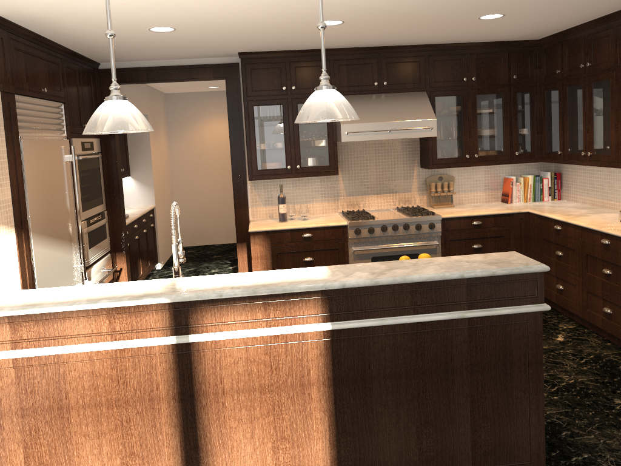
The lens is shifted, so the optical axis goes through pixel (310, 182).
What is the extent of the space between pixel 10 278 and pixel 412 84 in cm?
388

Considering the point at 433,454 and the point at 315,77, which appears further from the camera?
the point at 315,77

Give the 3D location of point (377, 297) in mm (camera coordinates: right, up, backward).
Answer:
(302, -519, -2412)

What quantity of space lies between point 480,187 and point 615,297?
6.63 feet

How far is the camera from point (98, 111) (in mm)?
2421

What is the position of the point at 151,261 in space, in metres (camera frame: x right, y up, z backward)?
(-2.12, -1.06, -7.15)

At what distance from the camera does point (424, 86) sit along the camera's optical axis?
17.7ft

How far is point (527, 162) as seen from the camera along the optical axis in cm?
556

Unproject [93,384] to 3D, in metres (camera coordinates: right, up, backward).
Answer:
(-0.94, -0.88, -2.32)

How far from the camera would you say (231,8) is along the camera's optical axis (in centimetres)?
347

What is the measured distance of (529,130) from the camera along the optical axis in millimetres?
5541

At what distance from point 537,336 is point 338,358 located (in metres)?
0.93

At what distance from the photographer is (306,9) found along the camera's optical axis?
3.60 m

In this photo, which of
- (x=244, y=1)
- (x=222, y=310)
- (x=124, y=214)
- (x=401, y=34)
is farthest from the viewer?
(x=124, y=214)

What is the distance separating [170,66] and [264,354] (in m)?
3.81

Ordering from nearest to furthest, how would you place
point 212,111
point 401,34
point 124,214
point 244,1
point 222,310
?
point 222,310 → point 244,1 → point 401,34 → point 124,214 → point 212,111

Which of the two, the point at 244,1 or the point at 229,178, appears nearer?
the point at 244,1

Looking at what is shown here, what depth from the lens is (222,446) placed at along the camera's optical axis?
2399mm

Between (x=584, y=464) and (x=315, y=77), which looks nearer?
(x=584, y=464)

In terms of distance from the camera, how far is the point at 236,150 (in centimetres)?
557

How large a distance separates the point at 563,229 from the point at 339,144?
7.53ft

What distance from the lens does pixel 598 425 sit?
307 cm

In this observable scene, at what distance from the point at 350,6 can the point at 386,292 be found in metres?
2.05
